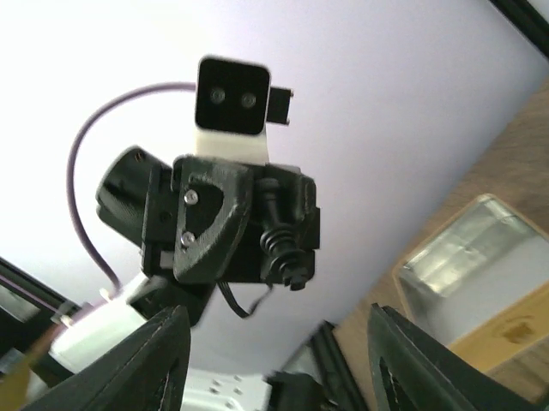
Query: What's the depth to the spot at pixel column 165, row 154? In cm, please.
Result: About 64.4 centimeters
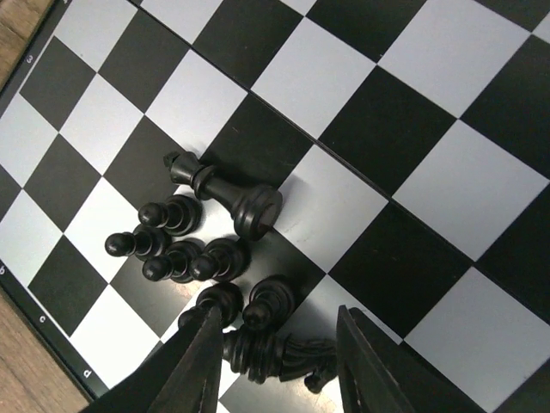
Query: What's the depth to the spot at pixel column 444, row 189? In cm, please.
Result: About 10.5 centimeters
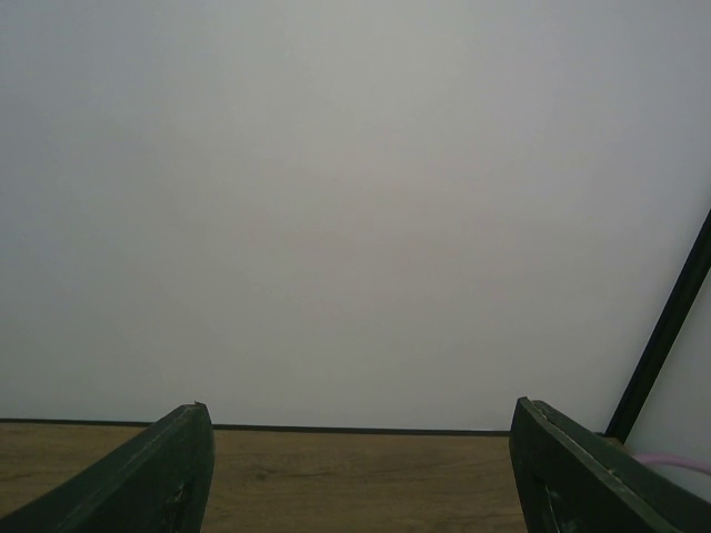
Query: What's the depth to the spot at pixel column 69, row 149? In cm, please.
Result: About 50.3 centimeters
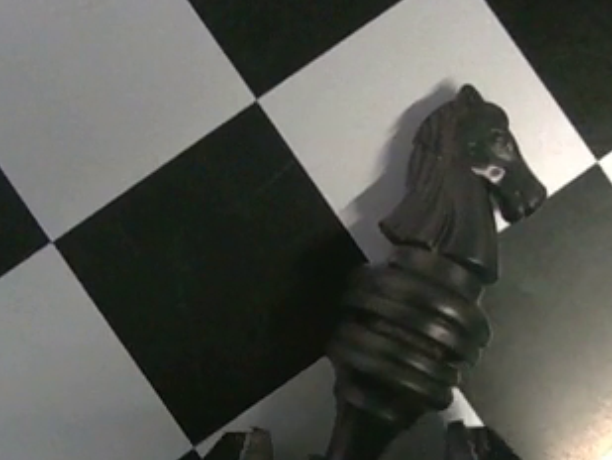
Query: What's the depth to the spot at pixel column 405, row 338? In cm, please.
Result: About 8.4 centimeters
